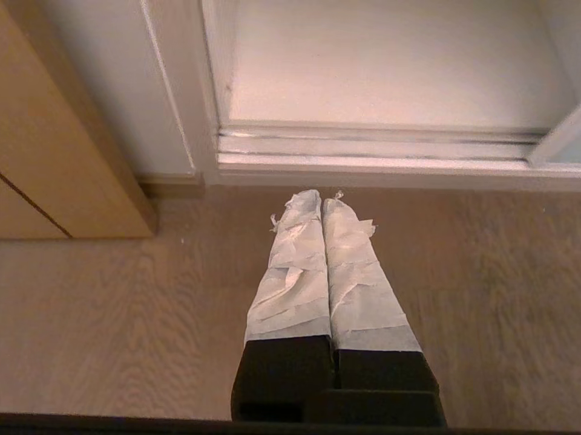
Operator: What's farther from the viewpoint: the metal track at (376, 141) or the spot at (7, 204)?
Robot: The metal track at (376, 141)
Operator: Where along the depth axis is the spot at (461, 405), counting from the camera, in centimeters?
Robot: 65.1 centimeters
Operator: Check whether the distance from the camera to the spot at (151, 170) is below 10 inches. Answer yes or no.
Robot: No
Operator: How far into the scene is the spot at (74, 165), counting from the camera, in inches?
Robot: 20.0 inches
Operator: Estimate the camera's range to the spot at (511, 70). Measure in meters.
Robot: 0.884 meters
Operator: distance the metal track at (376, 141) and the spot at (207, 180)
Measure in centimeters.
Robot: 34.7 centimeters
